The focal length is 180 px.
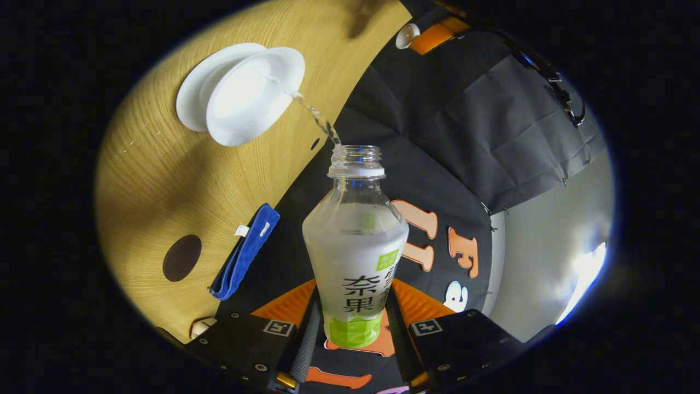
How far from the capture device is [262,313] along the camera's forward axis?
0.076 m

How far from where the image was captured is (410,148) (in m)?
0.878

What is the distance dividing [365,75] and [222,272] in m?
1.120

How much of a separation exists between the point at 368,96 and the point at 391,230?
90.2 centimetres

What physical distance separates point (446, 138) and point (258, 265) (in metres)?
1.085

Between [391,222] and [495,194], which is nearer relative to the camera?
[391,222]

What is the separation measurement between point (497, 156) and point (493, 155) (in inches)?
1.76

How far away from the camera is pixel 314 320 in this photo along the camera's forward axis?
8.6 centimetres

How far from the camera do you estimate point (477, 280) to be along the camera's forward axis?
2.632ft

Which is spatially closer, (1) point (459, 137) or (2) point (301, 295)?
(2) point (301, 295)

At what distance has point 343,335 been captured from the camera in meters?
0.111

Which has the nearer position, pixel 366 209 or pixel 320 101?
pixel 366 209

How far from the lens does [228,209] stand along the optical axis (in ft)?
0.859

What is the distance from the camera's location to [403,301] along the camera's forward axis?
0.313 ft

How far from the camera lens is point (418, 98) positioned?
736 mm

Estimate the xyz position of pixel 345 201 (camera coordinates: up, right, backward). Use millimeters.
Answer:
(0, -3, -89)

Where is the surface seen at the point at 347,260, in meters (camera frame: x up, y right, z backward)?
(-0.031, -0.002, -0.078)
